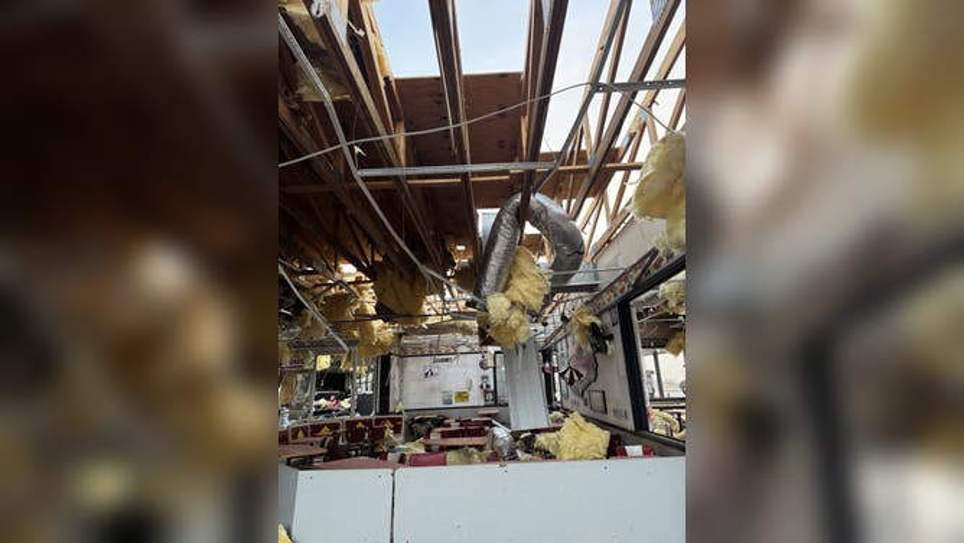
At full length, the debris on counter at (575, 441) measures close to 67 centimeters.
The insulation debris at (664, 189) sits 263 centimeters from the camera.
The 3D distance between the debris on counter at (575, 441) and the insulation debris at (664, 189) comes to 284 centimeters.
